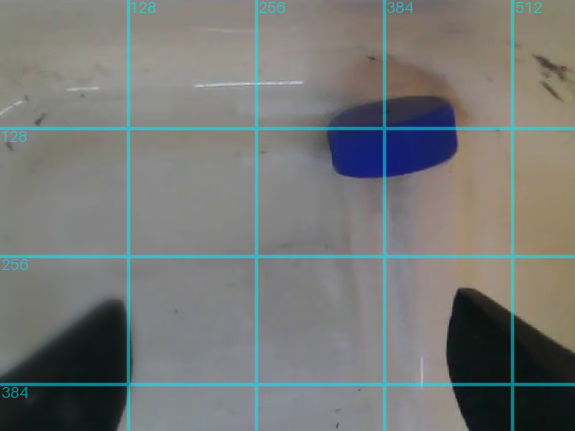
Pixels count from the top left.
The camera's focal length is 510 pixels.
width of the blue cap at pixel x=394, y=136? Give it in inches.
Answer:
1.3 in
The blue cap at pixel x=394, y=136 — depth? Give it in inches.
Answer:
4.8 in
